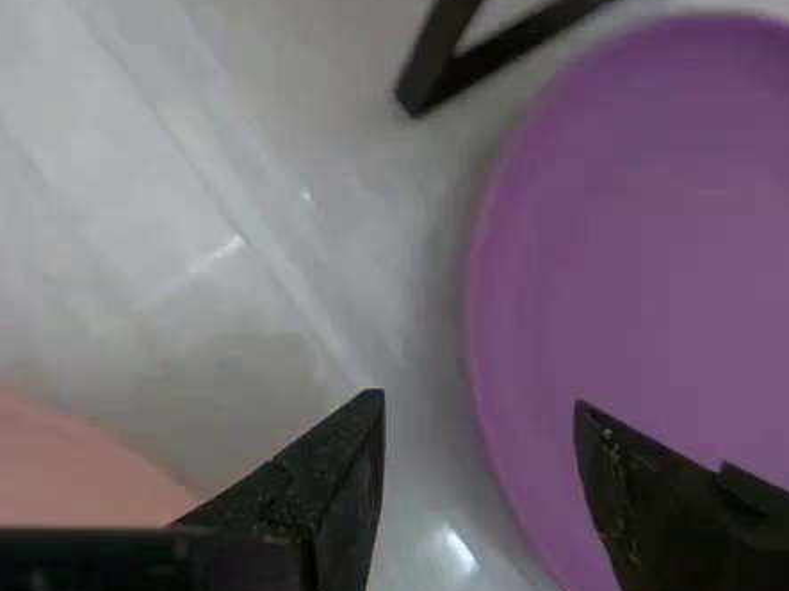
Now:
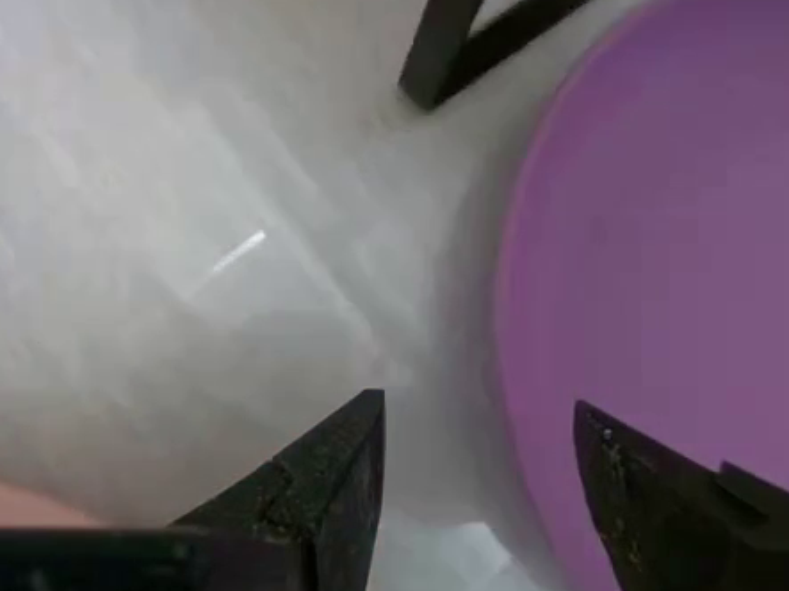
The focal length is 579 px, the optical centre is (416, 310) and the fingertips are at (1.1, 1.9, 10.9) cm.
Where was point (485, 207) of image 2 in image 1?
[460, 211]
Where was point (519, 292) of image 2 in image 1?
[484, 295]
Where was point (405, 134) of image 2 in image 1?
[393, 139]
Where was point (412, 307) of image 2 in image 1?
[384, 309]
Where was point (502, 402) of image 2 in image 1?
[473, 400]
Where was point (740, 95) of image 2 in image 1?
[687, 124]
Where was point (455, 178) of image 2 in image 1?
[436, 184]
